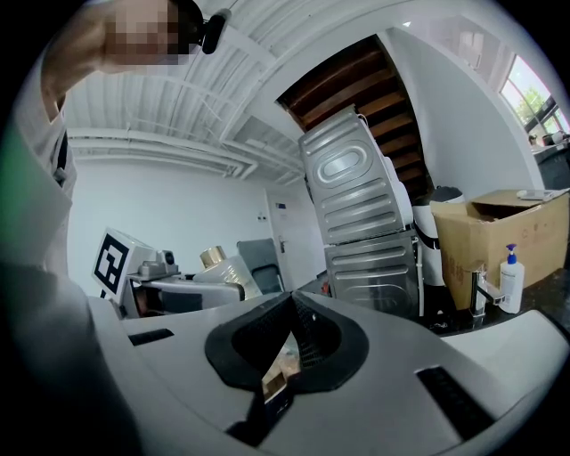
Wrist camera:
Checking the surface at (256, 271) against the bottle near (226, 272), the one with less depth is the bottle near (226, 272).
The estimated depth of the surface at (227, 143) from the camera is 5 feet.
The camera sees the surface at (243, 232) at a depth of 6 feet.
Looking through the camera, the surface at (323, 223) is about 3 feet away.
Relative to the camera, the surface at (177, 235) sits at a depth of 4 feet.
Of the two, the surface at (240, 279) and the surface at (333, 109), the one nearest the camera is the surface at (240, 279).
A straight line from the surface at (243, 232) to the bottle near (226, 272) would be 6 feet long.
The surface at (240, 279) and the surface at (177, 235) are 6 feet apart.
